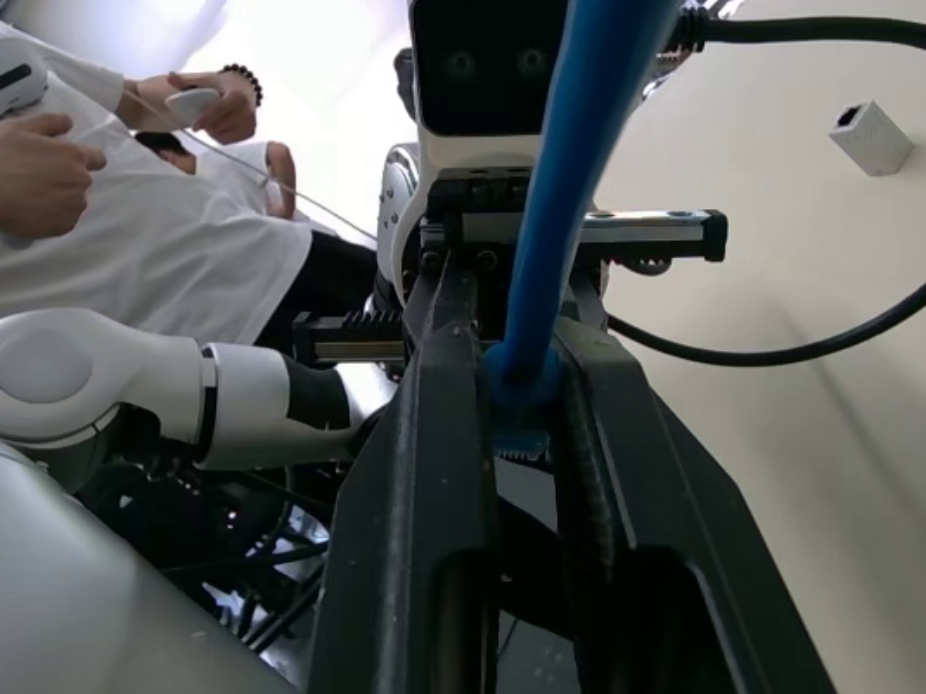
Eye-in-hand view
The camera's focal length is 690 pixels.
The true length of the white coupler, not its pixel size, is 4.0 centimeters.
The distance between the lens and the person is 69.0 centimeters.
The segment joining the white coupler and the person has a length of 69.5 centimeters.
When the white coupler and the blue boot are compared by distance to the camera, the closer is the blue boot.
